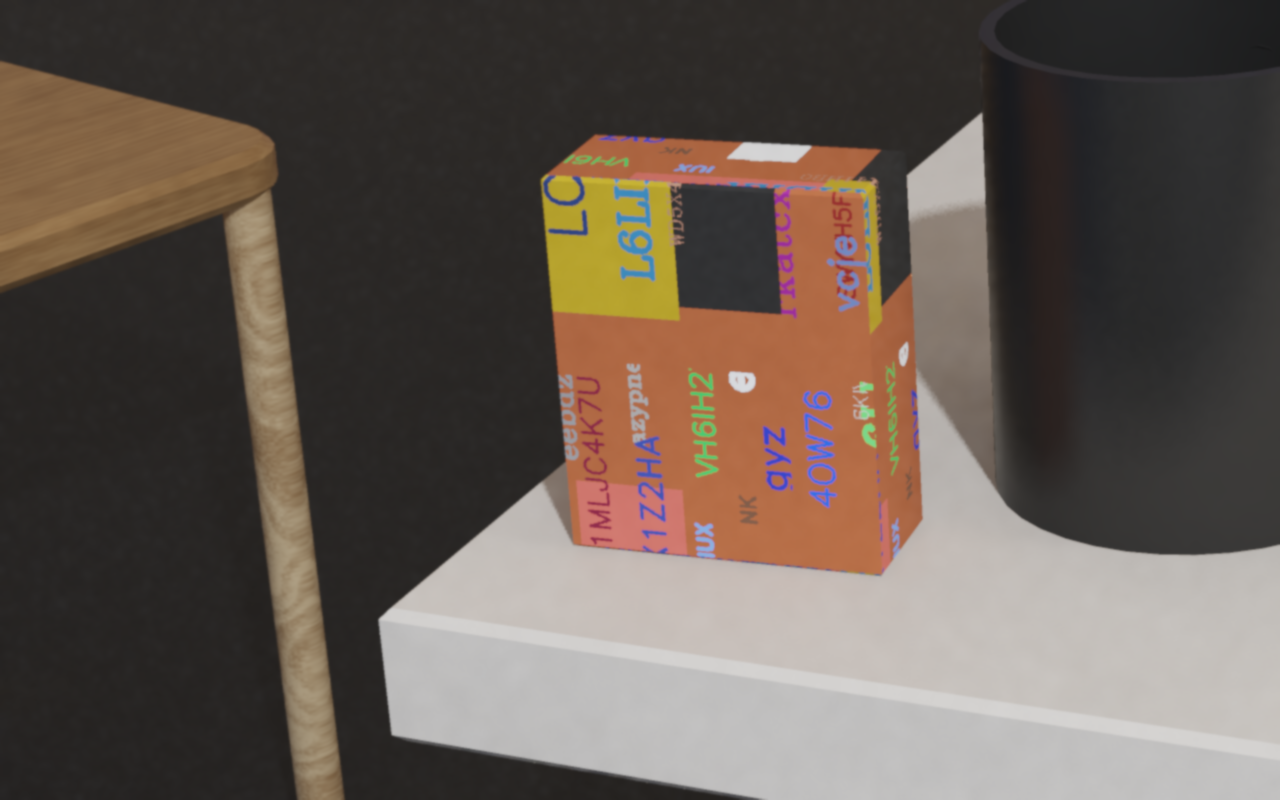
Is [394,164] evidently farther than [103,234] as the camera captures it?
Yes

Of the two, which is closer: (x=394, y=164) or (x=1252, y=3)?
(x=1252, y=3)

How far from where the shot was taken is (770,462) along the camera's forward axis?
66.9cm

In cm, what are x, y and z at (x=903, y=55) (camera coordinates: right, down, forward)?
(27.6, -36.1, 352.5)

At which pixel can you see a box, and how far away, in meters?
[736, 350], 0.662 meters

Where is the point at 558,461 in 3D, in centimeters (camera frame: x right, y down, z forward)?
(-6.3, 4.7, 259.1)

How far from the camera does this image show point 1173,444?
2.167 ft

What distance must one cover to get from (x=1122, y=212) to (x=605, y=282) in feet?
0.337

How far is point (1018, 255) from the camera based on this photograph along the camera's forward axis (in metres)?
0.668

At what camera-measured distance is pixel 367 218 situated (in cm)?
316.2

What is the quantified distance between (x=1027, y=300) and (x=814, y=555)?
0.217ft

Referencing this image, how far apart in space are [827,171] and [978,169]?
25.2 cm

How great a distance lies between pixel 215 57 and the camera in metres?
3.710

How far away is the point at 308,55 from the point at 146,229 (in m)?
1.907

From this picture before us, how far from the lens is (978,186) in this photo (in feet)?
2.908

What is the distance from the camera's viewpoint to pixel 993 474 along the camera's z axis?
2.339 feet

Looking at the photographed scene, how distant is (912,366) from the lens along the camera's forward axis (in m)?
0.677

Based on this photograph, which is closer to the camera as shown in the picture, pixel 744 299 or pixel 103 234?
pixel 744 299
